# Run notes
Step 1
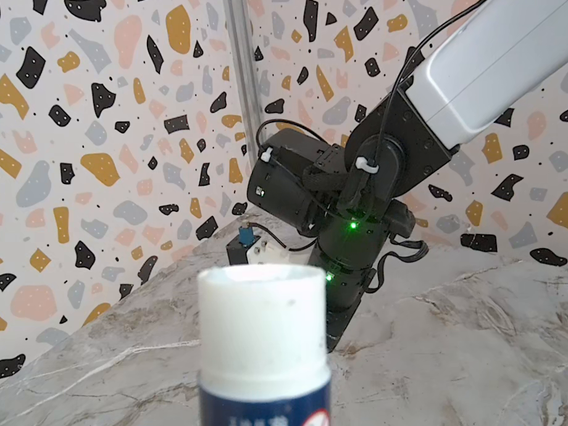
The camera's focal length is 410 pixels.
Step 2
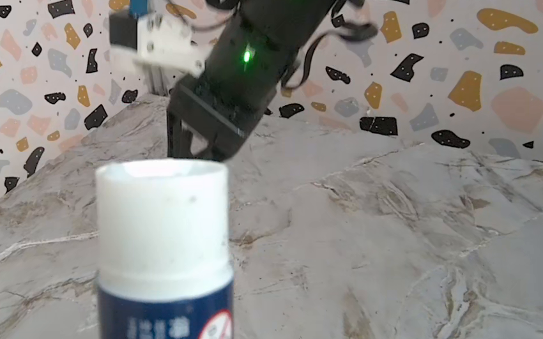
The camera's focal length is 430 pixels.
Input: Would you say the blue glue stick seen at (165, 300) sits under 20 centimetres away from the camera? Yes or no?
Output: Yes.
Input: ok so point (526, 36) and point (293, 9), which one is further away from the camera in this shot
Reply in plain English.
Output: Point (526, 36), it's more distant.
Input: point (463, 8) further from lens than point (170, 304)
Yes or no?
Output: Yes.
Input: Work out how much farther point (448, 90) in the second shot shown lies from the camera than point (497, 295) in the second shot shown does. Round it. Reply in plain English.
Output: Around 24 centimetres deeper.
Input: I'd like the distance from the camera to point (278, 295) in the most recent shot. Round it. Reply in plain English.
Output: The depth is 44 centimetres.
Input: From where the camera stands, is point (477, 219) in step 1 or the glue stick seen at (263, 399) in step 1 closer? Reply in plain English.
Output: Closer: the glue stick seen at (263, 399) in step 1
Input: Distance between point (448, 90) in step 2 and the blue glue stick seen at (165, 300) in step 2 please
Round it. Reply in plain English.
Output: Roughly 68 centimetres.
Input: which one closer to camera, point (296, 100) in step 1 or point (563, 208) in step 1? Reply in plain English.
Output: Point (563, 208) in step 1 is closest.
